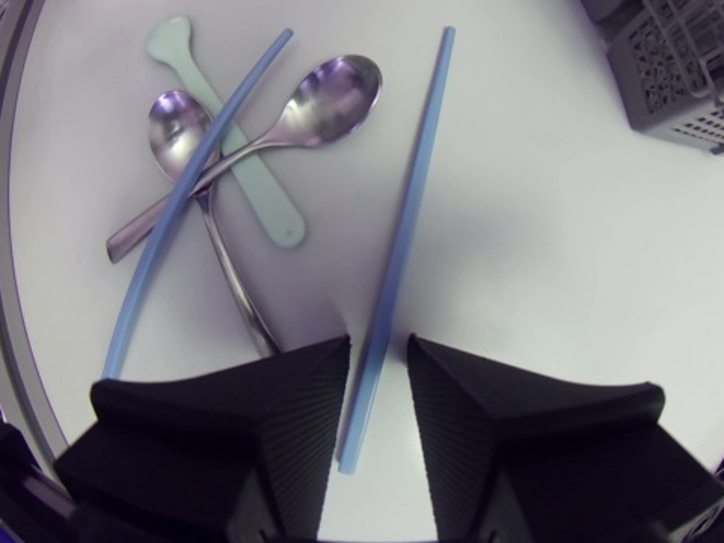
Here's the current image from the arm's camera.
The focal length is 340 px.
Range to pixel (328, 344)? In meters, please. 0.096 m.
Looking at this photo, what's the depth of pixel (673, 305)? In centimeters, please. 11.0 cm.
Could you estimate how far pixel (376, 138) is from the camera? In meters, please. 0.114 m.
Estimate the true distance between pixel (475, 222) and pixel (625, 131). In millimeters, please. 87 mm.
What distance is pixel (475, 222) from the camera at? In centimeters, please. 11.3 cm.
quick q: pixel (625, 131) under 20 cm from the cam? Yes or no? Yes.
